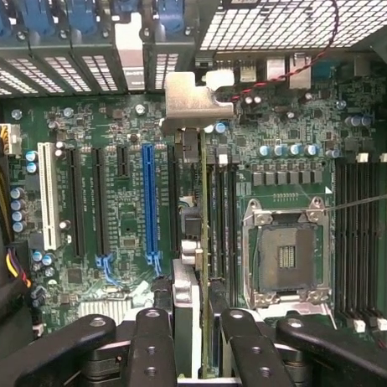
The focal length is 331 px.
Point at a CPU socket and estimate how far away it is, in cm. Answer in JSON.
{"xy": [286, 253], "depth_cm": 28.3}
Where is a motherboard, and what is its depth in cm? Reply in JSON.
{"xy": [111, 120], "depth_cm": 27.0}
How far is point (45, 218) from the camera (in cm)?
26.0
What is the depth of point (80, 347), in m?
0.09
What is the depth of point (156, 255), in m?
0.27
